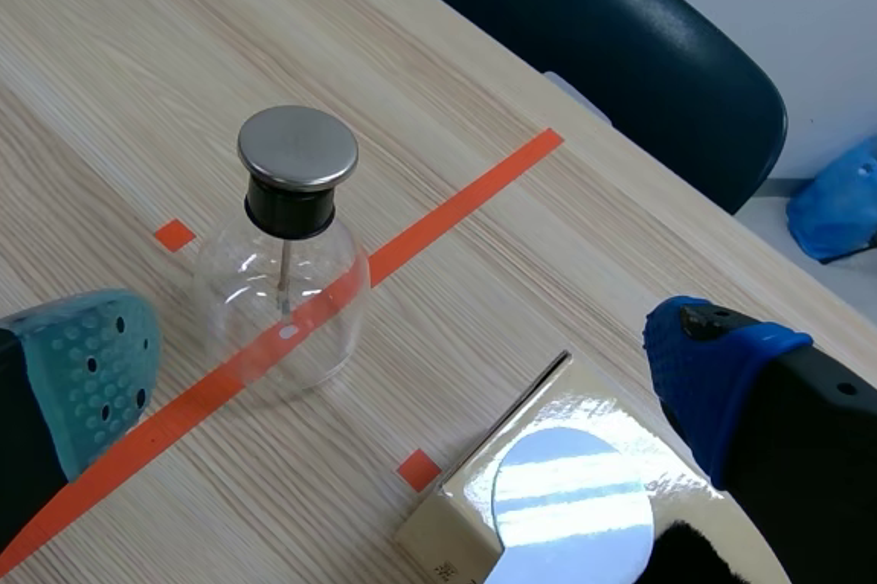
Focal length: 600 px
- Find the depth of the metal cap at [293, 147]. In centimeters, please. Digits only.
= 25.4
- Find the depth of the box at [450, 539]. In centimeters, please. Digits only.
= 25.8
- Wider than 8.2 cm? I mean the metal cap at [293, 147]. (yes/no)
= no
